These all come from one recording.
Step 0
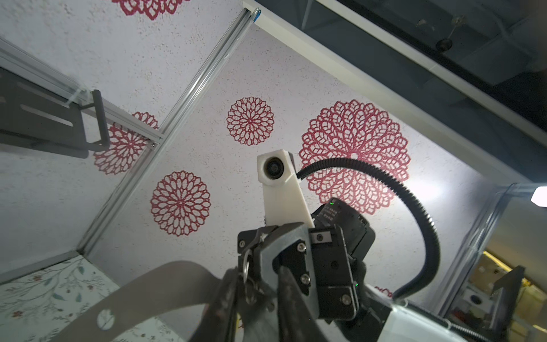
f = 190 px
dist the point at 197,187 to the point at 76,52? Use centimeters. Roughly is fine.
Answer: 43 cm.
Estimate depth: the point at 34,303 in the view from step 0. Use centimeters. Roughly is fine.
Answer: 41 cm.
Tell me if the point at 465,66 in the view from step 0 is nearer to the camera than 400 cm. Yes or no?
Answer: Yes.
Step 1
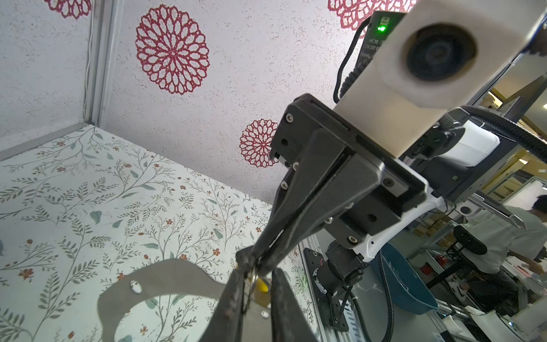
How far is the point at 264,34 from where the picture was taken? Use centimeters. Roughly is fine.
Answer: 54 cm.
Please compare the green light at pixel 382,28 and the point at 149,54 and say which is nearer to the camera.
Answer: The green light at pixel 382,28.
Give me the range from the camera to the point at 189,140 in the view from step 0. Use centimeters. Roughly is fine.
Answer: 69 cm.
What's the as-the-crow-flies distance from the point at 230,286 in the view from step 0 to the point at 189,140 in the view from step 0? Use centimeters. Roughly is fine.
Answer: 67 cm.
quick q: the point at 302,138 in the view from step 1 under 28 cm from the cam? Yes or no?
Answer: Yes.
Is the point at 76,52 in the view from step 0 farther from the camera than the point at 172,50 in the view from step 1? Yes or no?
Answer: No.
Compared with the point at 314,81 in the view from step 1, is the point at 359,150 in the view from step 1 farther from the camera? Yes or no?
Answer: No.
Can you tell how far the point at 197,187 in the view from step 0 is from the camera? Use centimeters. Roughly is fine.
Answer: 67 cm.
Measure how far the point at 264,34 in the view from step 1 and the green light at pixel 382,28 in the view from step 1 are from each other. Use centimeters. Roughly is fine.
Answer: 48 cm.
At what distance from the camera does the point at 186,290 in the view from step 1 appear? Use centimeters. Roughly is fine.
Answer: 35 cm.
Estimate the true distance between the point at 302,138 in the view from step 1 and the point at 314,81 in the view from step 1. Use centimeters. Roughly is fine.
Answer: 53 cm.
